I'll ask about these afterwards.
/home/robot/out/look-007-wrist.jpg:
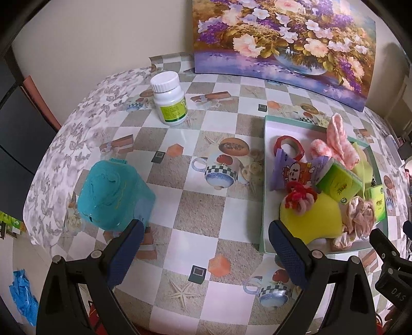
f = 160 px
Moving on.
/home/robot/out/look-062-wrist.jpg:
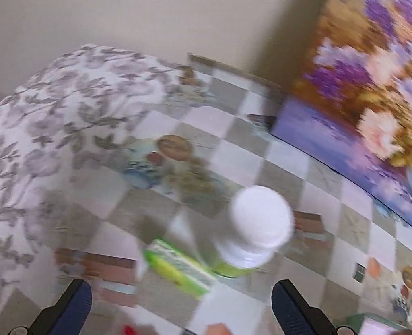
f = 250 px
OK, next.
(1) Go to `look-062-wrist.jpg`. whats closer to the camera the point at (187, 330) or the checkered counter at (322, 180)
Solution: point at (187, 330)
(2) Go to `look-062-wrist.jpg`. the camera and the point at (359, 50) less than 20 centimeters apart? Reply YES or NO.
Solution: NO
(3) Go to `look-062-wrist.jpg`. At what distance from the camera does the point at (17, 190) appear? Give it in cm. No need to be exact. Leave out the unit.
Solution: 25
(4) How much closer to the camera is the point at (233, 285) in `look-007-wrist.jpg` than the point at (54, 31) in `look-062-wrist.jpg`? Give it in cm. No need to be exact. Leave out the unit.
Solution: 34
